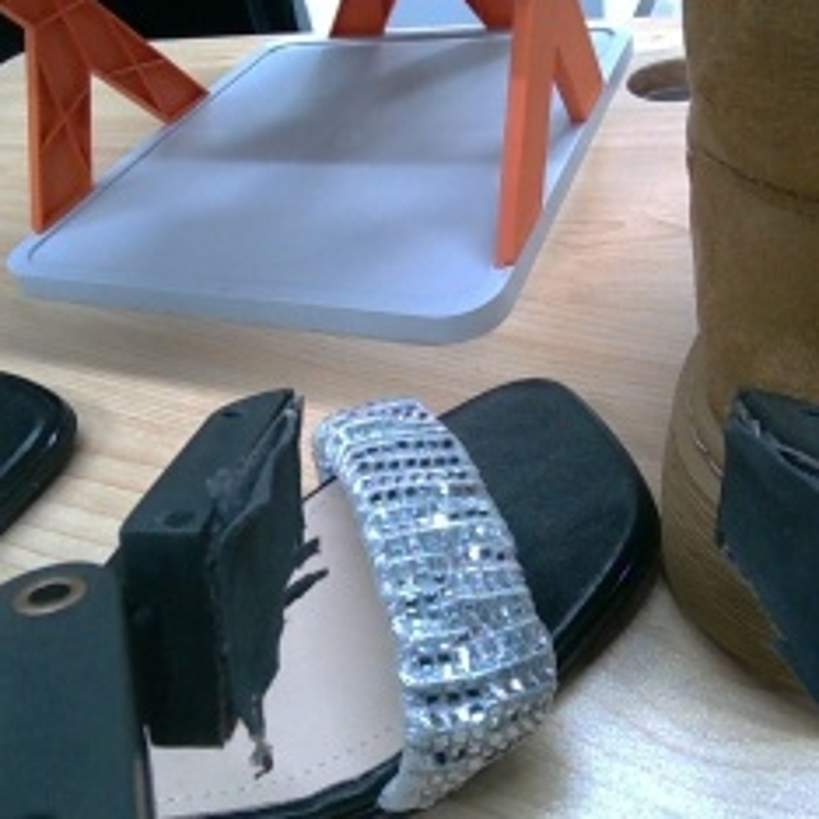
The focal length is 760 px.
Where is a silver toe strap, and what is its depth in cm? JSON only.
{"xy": [477, 656], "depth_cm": 13.8}
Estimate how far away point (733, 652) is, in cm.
16.7
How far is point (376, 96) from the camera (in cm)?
40.7
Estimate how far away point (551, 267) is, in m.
0.285
